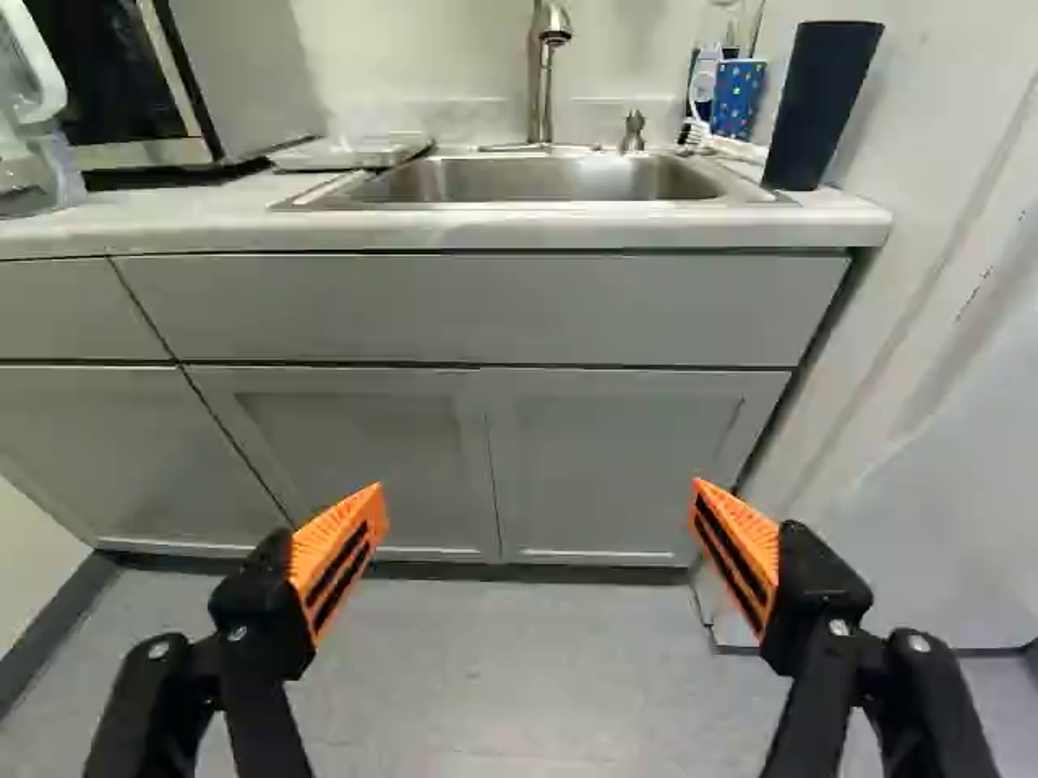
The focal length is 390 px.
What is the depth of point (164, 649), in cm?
10.0
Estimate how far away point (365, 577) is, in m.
0.980
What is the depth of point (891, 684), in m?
0.099
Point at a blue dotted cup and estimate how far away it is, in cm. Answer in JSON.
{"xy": [738, 98], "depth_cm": 69.6}
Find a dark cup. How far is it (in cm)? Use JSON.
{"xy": [823, 107], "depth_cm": 44.3}
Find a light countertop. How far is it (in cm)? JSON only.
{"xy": [148, 224], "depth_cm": 45.6}
